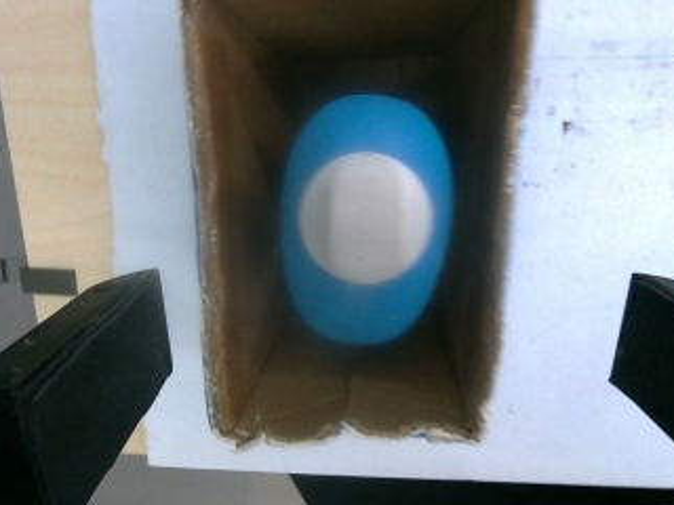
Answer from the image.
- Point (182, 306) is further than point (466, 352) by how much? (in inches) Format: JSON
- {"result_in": 6.6}
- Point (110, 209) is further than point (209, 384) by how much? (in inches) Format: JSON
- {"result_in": 6.9}
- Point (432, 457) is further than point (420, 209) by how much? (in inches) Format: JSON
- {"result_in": 8.8}
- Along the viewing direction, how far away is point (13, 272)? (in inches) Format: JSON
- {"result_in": 14.8}
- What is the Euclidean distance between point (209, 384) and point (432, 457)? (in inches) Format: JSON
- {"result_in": 9.3}
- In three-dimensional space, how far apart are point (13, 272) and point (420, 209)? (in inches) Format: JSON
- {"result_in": 15.3}
